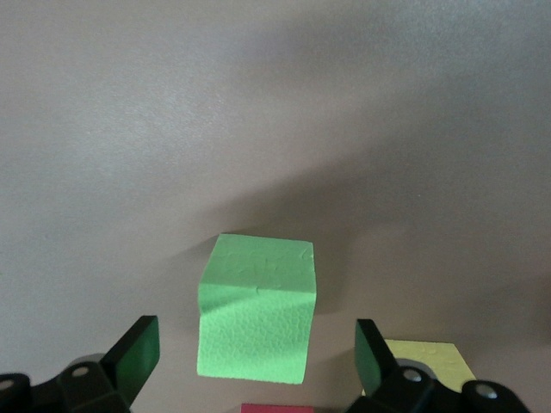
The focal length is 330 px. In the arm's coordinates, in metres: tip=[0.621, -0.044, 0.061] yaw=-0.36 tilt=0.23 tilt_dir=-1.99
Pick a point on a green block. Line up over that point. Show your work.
Green block: at (256, 308)
Spot straight below the gripper: (258, 326)
Offset right in the image ≈ 0.000 m
Offset up in the image ≈ 0.011 m
Image right, in the arm's axes = (cos(yaw), sin(yaw)) = (cos(-0.36), sin(-0.36)) = (0.936, -0.352)
Image up, in the arm's axes = (-sin(yaw), cos(yaw)) = (0.352, 0.936)
Move = offset right × image right + offset up × image up = 0.000 × (0.936, -0.352) + 0.011 × (0.352, 0.936) = (0.004, 0.010) m
Target = tip + move = (0.621, -0.044) + (0.004, 0.010) = (0.625, -0.034) m
Length of the move = √(0.004² + 0.010²) = 0.011 m
Lined up before moving (within 0.02 m)? 0.011 < 0.02, so yes
